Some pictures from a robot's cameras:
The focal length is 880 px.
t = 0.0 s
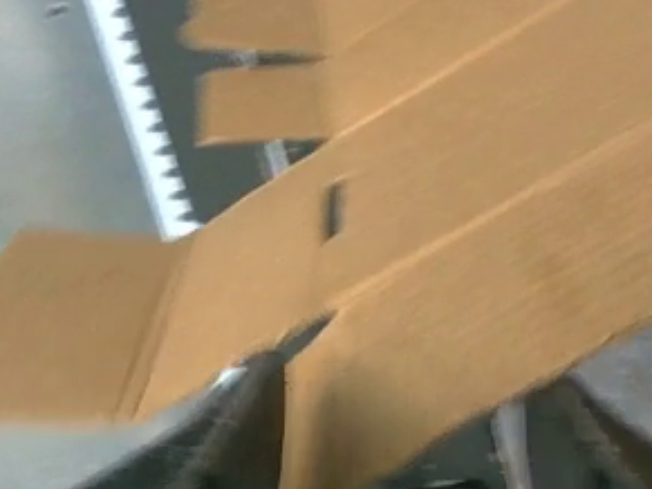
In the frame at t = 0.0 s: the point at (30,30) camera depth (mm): 430
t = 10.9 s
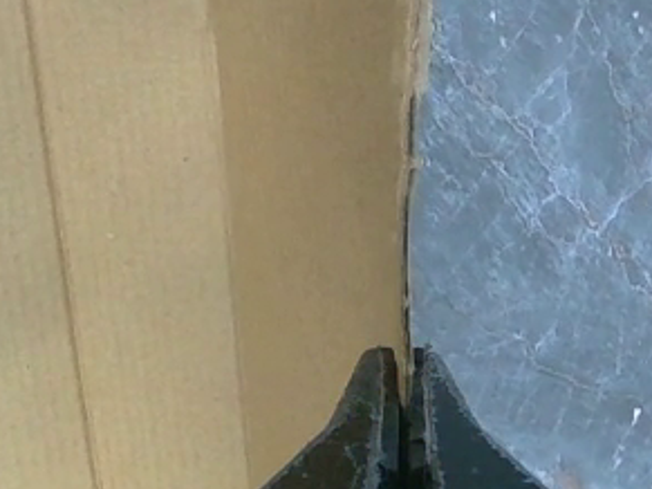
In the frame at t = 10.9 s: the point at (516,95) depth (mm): 342
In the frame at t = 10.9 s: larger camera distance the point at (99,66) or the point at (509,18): point at (509,18)
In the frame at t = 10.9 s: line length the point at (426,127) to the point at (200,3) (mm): 110
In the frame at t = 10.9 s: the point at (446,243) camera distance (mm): 338
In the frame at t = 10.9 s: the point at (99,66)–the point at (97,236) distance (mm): 46
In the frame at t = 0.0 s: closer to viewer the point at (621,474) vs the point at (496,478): point at (621,474)
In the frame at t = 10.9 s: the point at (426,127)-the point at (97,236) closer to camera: point at (97,236)
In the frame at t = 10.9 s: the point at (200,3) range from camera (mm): 244
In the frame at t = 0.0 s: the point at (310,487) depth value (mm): 136
